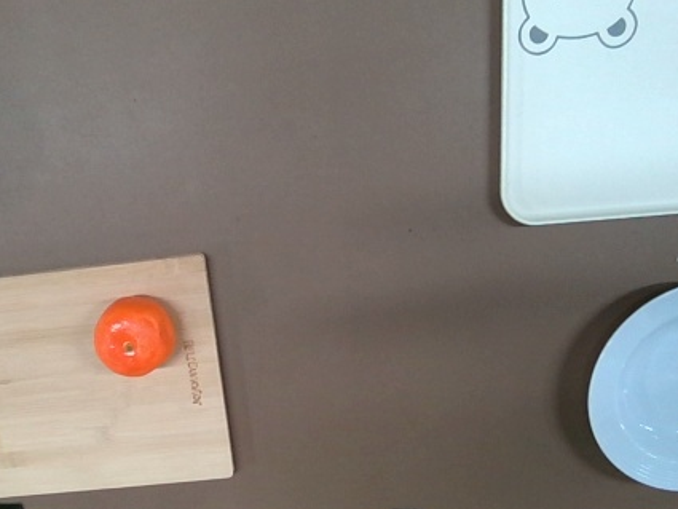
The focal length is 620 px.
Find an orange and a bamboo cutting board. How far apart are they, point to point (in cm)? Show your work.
Orange: at (134, 334), depth ≈ 56.0 cm
Bamboo cutting board: at (74, 426), depth ≈ 64.9 cm
Gap in the image plane ≈ 12.9 cm
Depth gap = 64.9 - 56.0 = 8.9 cm
Total distance = √(gap in the image plane² + depth gap²) = √(12.9² + 8.9²) = 15.7 cm
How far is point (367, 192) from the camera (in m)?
0.59
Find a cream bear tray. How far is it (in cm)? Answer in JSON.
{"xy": [627, 35], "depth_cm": 55.2}
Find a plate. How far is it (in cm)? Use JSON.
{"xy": [674, 374], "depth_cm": 62.1}
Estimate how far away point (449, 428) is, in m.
0.65
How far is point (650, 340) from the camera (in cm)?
60.7
